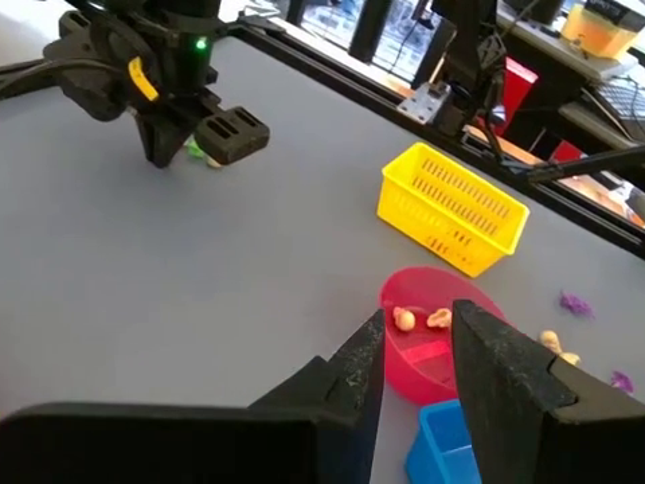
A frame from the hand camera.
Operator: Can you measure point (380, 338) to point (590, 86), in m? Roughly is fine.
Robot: 1.02m.
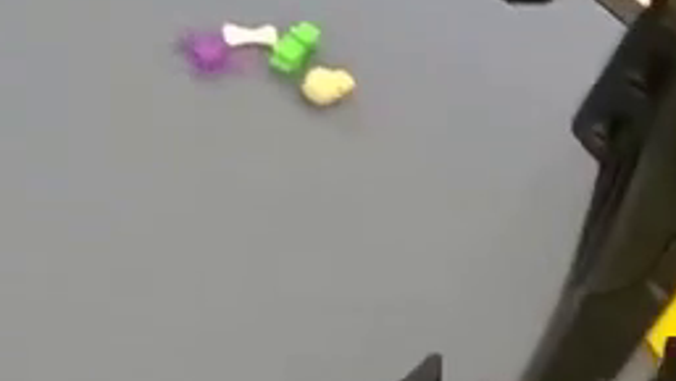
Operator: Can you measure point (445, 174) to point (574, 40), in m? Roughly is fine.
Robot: 0.15m.
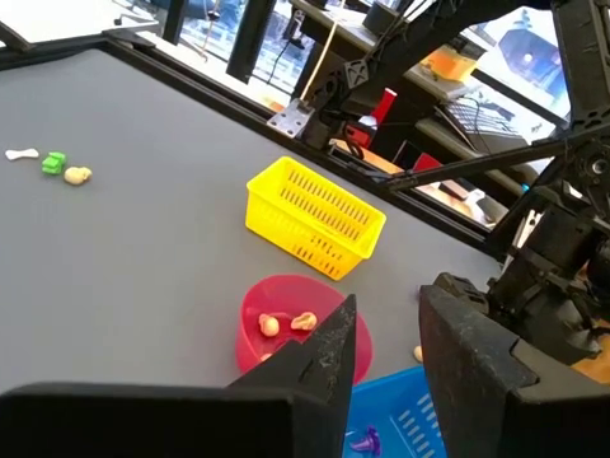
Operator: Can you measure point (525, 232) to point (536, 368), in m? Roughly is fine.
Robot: 0.67m.
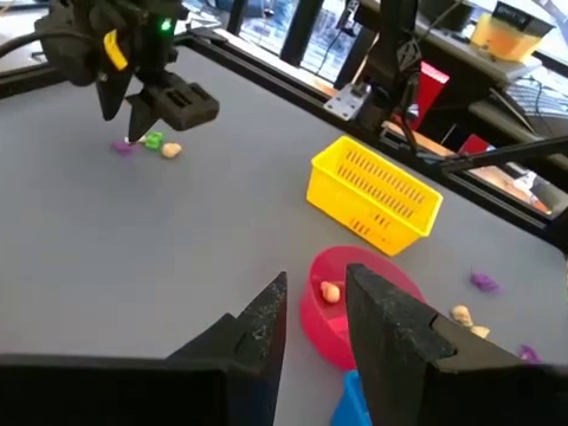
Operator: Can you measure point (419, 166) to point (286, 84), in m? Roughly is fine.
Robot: 0.27m.
